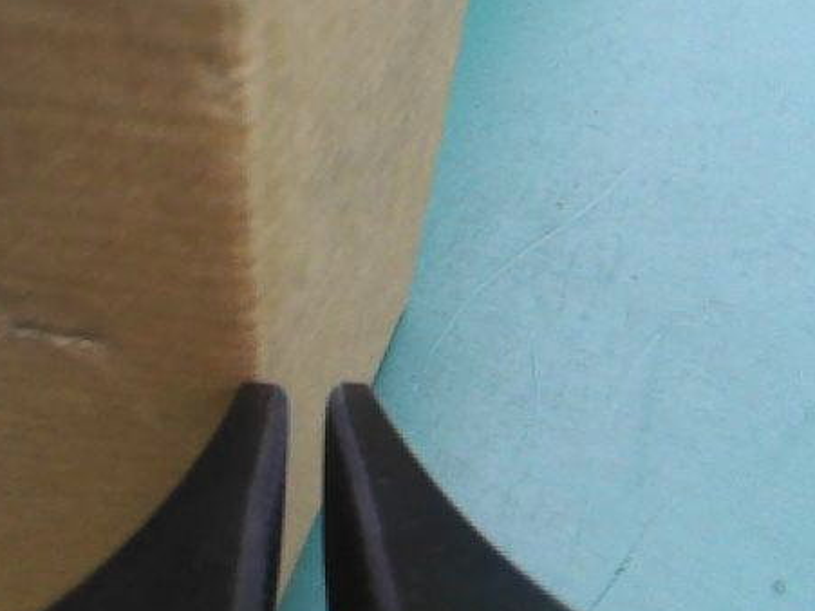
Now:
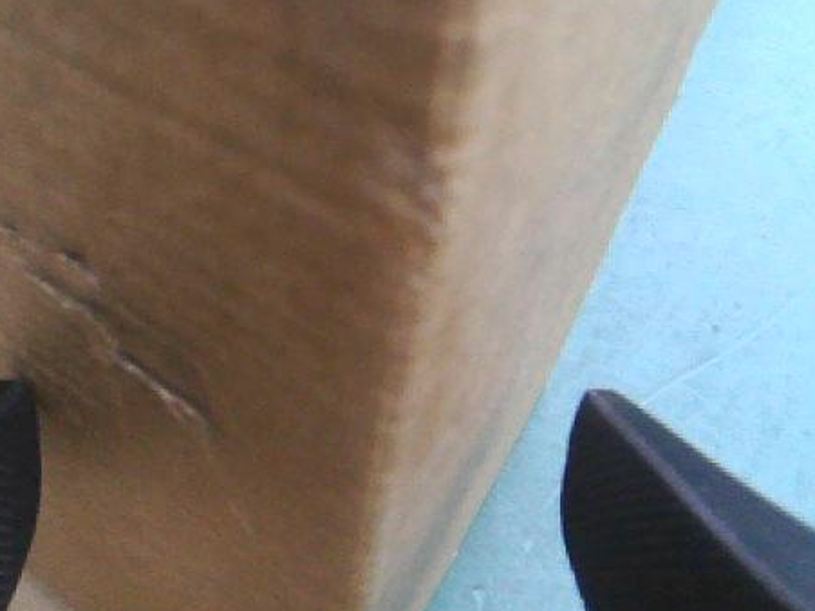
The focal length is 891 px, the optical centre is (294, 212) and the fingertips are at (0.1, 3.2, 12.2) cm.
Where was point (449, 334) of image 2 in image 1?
[272, 198]
